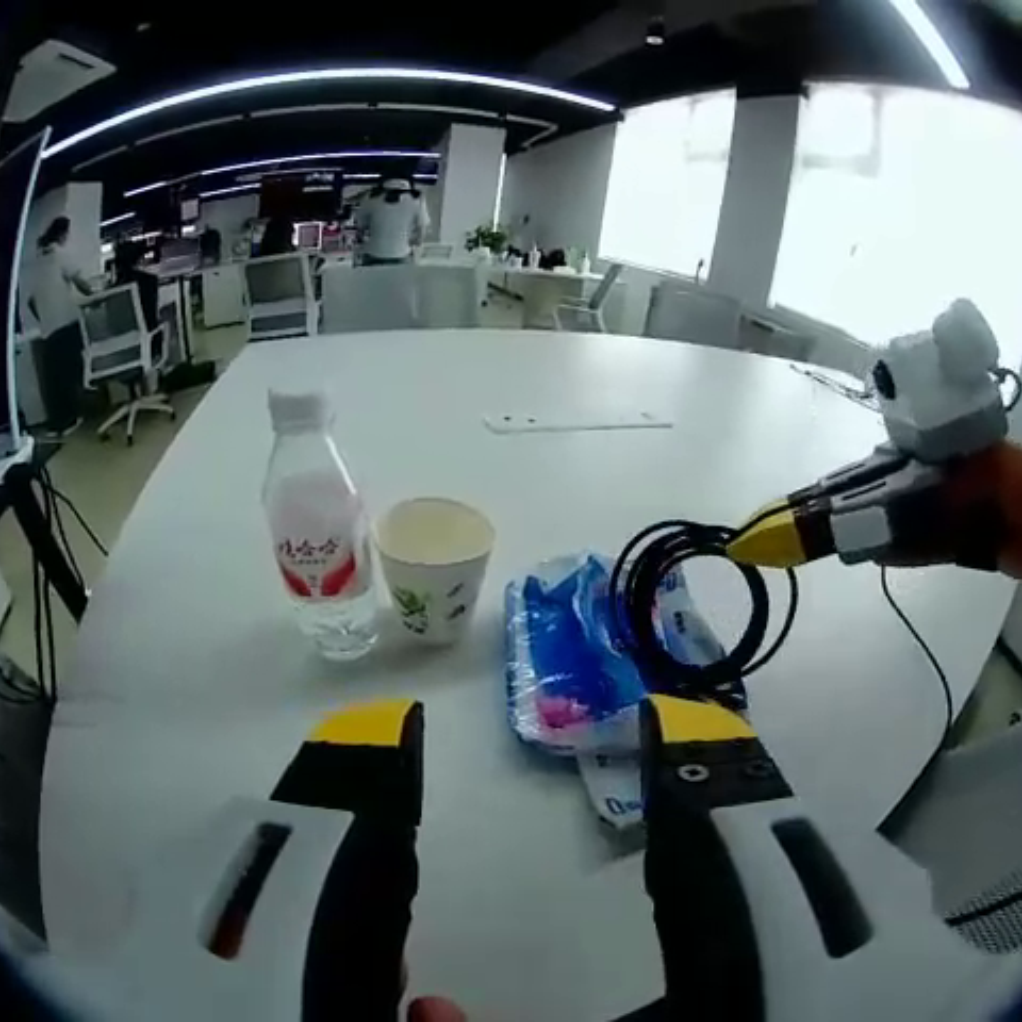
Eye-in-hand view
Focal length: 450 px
Prompt: Quick check: width of the paper cup? (Unit: centimeters) Leave out the unit.
Response: 6

Prompt: How long is the paper cup? (Unit: centimeters) Leave out the unit.
Response: 9

Prompt: Along the viewing direction, how far away is the paper cup? (Unit: centimeters) Leave out the unit.
Response: 28

